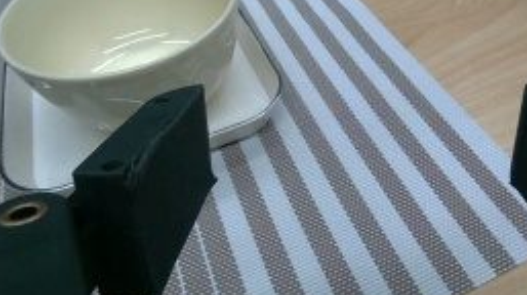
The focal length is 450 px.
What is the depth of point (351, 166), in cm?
23.7
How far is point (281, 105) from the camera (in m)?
0.271
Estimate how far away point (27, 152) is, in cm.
24.3
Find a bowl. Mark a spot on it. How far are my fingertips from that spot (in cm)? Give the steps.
Where the fingertips would meet: at (367, 116), depth: about 11.2 cm
Bowl: at (117, 33), depth: about 28.2 cm
Forward = object depth - fingertip depth = 28.2 - 11.2 = 17.0 cm
Right of the fingertips: about -14.4 cm
Down from the fingertips: about -5.0 cm
Straight-line distance = sqrt(forward^2 + right^2 + down^2) = sqrt(17.0^2 + (-14.4)^2 + (-5.0)^2) = 22.8 cm
